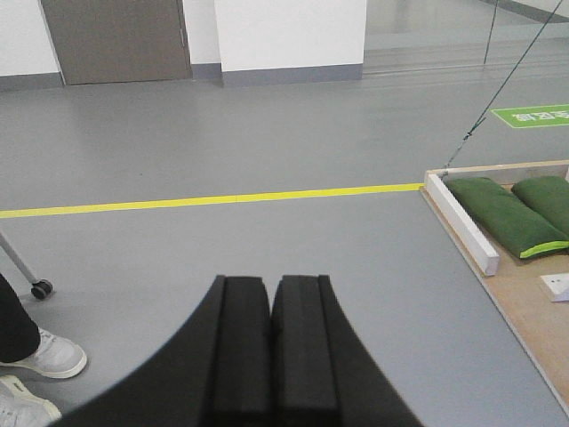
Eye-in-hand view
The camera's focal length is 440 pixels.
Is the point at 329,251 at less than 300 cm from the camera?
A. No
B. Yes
B. Yes
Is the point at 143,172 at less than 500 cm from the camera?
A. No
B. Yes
B. Yes
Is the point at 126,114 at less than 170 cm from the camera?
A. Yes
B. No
B. No
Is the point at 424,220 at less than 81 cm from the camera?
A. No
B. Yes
A. No
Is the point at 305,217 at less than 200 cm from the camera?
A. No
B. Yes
B. Yes
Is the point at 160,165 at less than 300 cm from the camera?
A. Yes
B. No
A. Yes
